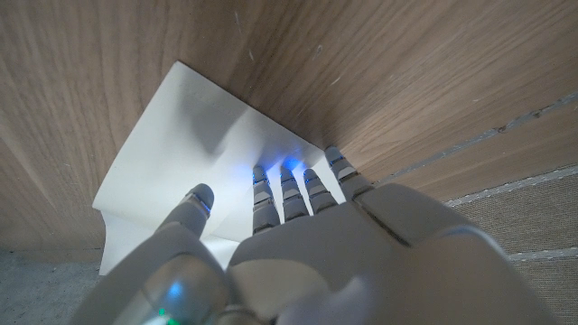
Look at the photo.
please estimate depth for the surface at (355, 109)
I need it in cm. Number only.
14.9

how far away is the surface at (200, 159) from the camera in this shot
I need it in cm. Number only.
16.3

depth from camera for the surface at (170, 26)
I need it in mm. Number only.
89

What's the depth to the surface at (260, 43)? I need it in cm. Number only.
10.0

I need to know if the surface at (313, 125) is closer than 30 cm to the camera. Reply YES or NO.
YES

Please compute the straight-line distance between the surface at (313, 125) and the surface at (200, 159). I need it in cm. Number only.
9.4

